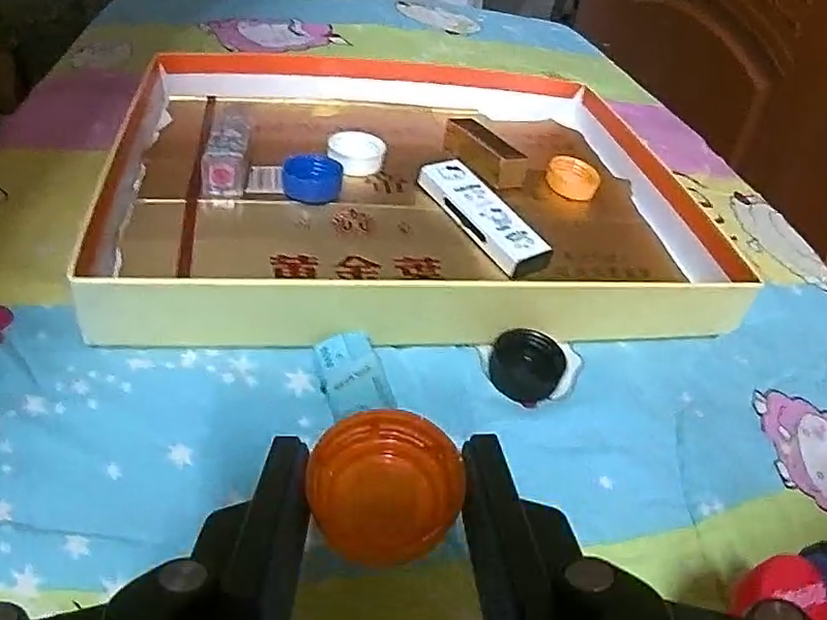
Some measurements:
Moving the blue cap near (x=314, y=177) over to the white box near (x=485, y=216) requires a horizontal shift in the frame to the right.
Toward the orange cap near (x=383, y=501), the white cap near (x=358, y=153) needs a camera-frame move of 15 millimeters to the right, 110 millimeters down and 213 millimeters back.
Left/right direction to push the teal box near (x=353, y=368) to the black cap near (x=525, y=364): right.
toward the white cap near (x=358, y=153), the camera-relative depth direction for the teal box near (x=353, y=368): farther
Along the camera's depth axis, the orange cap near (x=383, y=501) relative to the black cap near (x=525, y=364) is closer.
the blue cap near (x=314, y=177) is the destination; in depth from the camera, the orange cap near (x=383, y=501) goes farther
